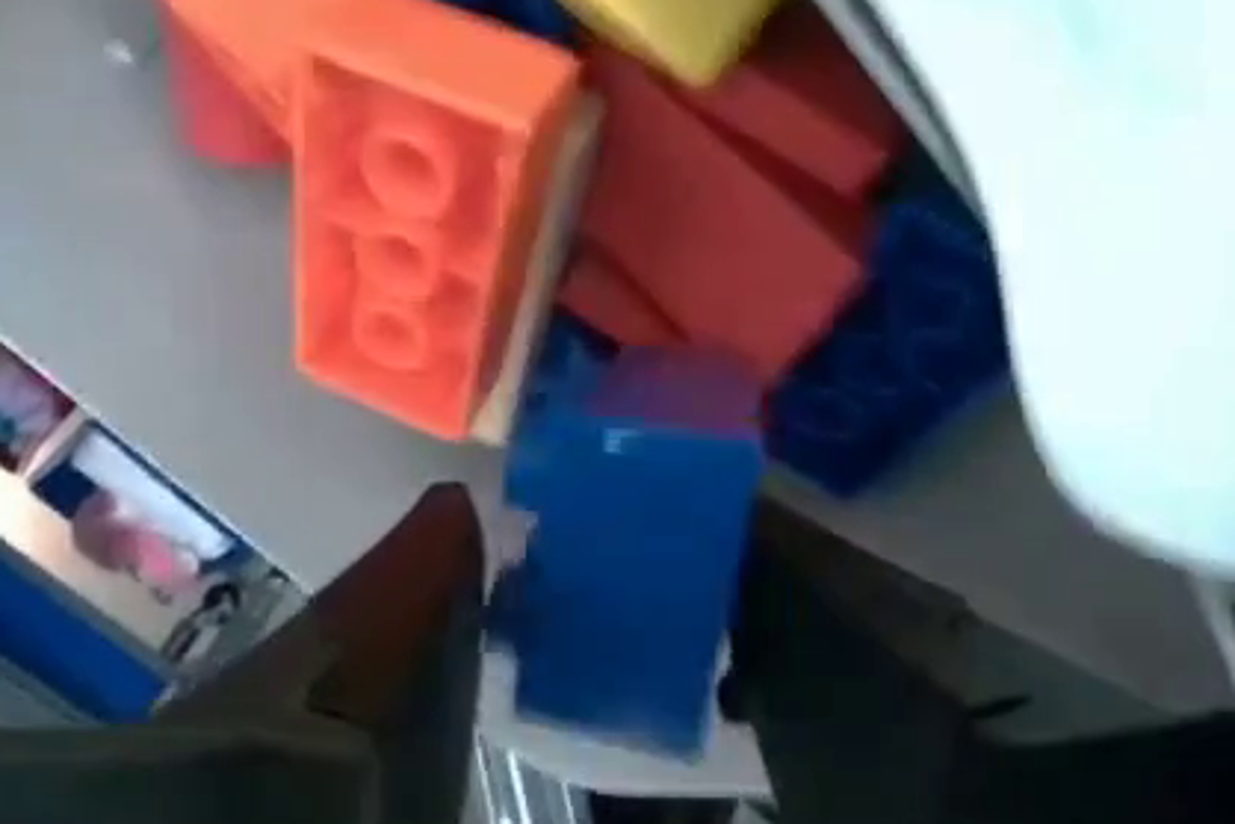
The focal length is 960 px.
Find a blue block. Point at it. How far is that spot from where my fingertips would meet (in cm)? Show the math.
Where the fingertips would meet: at (615, 528), depth ≈ 10.9 cm
Blue block: at (636, 562), depth ≈ 9.5 cm
Ahead = object depth − fingertip depth = 9.5 − 10.9 = -1.4 cm
Right of the fingertips ≈ 0.1 cm
Down from the fingertips ≈ 0.1 cm
Distance = √(ahead² + right² + down²) = √((-1.4)² + 0.1² + 0.1²) = 1.4 cm
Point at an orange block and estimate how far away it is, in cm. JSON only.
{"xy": [429, 211], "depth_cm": 12.8}
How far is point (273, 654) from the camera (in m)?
0.068
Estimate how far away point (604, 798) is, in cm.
22.4
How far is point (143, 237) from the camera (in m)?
0.177
